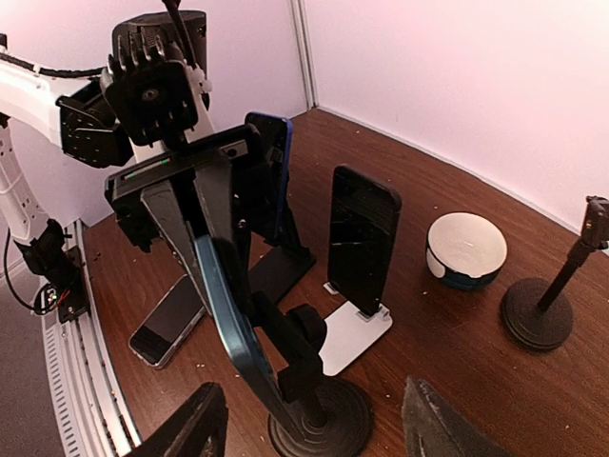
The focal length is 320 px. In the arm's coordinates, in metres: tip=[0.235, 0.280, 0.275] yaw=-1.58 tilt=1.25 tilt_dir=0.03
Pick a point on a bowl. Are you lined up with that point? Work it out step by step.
Bowl: at (466, 245)
Where the gripper would land if it went straight down: below the picture
Error right in the picture ≈ 0.199 m
Error up in the picture ≈ 0.270 m
Picture right, in the arm's axes = (cos(yaw), sin(yaw)) = (cos(-1.58), sin(-1.58)) = (-0.009, -1.000)
Picture up, in the arm's axes = (-sin(yaw), cos(yaw)) = (1.000, -0.009)
Move = error right × picture right + error up × picture up = 0.199 × (-0.009, -1.000) + 0.270 × (1.000, -0.009) = (0.268, -0.201) m
New position = tip + move = (0.235, 0.280) + (0.268, -0.201) = (0.503, 0.079) m
Length of the move = √(0.268² + (-0.201)²) = 0.335 m
Lined up (within 0.02 m)? 0.335 ≥ 0.02, so no
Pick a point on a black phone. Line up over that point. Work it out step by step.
Black phone: at (366, 207)
Where the gripper would land if it went straight down: below the picture
Error right in the picture ≈ 0.037 m
Error up in the picture ≈ 0.174 m
Picture right, in the arm's axes = (cos(yaw), sin(yaw)) = (cos(-1.58), sin(-1.58)) = (-0.009, -1.000)
Picture up, in the arm's axes = (-sin(yaw), cos(yaw)) = (1.000, -0.009)
Move = error right × picture right + error up × picture up = 0.037 × (-0.009, -1.000) + 0.174 × (1.000, -0.009) = (0.174, -0.039) m
New position = tip + move = (0.235, 0.280) + (0.174, -0.039) = (0.409, 0.241) m
Length of the move = √(0.174² + (-0.039)²) = 0.178 m
Lined up before moving (within 0.02 m)? 0.178 ≥ 0.02, so no
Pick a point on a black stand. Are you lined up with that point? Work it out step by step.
Black stand: at (536, 308)
Where the gripper would land if it went straight down: below the picture
Error right in the picture ≈ 0.268 m
Error up in the picture ≈ 0.150 m
Picture right, in the arm's axes = (cos(yaw), sin(yaw)) = (cos(-1.58), sin(-1.58)) = (-0.009, -1.000)
Picture up, in the arm's axes = (-sin(yaw), cos(yaw)) = (1.000, -0.009)
Move = error right × picture right + error up × picture up = 0.268 × (-0.009, -1.000) + 0.150 × (1.000, -0.009) = (0.148, -0.269) m
New position = tip + move = (0.235, 0.280) + (0.148, -0.269) = (0.383, 0.011) m
Length of the move = √(0.148² + (-0.269)²) = 0.307 m
Lined up (within 0.02 m)? 0.307 ≥ 0.02, so no
